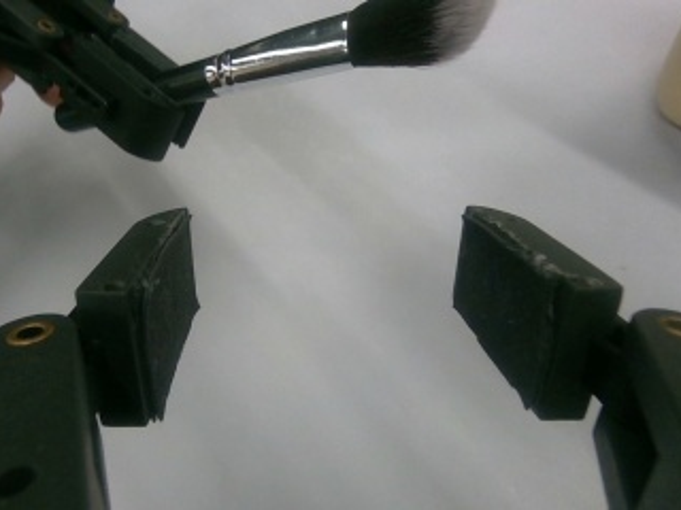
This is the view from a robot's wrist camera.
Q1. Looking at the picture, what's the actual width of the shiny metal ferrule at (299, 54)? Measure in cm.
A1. 1.2cm.

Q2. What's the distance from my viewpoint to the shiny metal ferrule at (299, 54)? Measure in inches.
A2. 5.0in.

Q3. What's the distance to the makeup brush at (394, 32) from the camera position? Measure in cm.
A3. 11.4cm.

